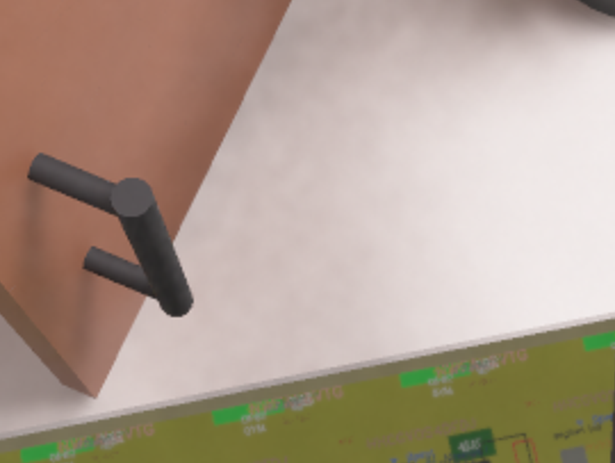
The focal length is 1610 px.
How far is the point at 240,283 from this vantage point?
627 mm

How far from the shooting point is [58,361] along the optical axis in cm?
55.5

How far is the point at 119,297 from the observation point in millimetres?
583

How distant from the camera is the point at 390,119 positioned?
644mm

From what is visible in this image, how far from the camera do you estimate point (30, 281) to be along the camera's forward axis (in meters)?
0.474

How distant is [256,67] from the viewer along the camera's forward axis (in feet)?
2.112

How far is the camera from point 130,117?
19.82 inches
